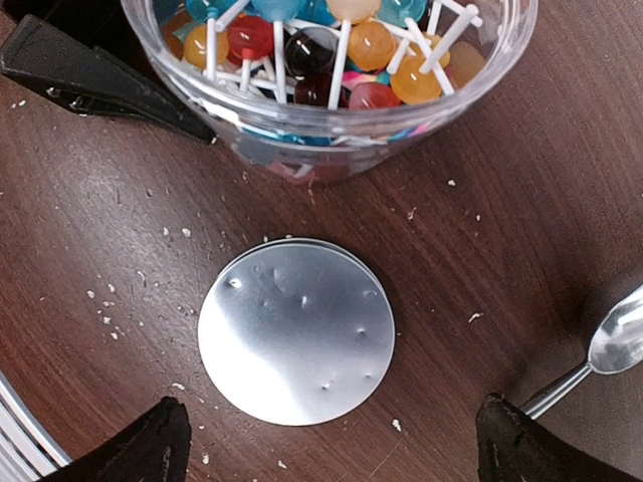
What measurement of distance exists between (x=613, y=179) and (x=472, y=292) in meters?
0.129

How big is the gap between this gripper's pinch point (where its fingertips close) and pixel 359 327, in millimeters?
51

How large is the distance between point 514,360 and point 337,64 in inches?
6.78

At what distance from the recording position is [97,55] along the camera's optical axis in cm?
7.6

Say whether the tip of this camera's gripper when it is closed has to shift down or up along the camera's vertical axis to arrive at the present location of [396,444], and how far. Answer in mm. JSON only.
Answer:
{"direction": "down", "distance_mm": 56}

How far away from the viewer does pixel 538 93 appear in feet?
0.498

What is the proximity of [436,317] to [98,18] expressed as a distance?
205mm

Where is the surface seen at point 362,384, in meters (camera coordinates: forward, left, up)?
(0.140, -0.016, -0.064)

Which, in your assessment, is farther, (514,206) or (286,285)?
(514,206)

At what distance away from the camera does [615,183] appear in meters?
0.162

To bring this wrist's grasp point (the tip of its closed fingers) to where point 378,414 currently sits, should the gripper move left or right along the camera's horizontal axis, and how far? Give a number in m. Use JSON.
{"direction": "right", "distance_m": 0.024}

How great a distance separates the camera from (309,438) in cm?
15.3

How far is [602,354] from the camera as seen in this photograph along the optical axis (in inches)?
5.54

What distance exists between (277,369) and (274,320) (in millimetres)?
22

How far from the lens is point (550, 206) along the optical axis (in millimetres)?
157

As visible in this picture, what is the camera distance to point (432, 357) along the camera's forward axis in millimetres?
156

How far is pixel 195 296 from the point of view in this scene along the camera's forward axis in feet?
0.469

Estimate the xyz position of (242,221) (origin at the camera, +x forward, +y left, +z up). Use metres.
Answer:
(0.142, 0.036, 0.007)

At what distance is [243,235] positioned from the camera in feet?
0.469

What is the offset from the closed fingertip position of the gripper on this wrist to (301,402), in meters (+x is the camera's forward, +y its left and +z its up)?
(0.046, 0.012, -0.017)

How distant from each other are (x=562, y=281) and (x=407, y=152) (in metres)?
0.117

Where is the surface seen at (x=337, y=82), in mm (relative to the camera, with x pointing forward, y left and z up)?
(84, -3, 41)

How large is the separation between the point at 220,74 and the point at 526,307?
0.178 meters

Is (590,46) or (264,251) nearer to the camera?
(264,251)

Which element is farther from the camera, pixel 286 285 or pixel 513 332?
pixel 513 332
